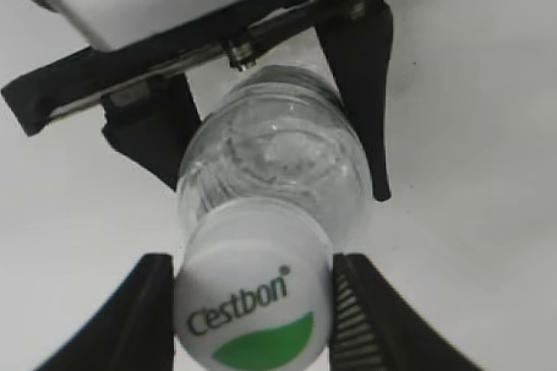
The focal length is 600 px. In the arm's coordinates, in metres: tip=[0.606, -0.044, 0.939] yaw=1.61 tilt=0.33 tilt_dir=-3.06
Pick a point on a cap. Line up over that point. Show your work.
Cap: at (254, 311)
Where the gripper would land: (254, 301)
Error right in the picture ≈ -0.001 m
Error up in the picture ≈ 0.004 m
Picture right, in the arm's axes = (cos(yaw), sin(yaw)) = (cos(1.61), sin(1.61)) = (-0.039, 0.999)
Picture up, in the arm's axes = (-sin(yaw), cos(yaw)) = (-0.999, -0.039)
Move = error right × picture right + error up × picture up = -0.001 × (-0.039, 0.999) + 0.004 × (-0.999, -0.039) = (-0.004, -0.001) m
Goal = tip + move = (0.606, -0.044) + (-0.004, -0.001) = (0.602, -0.045) m
Distance to move = √((-0.004)² + (-0.001)²) = 0.004 m
Lined up already (within 0.02 m)? 0.004 < 0.02, so yes
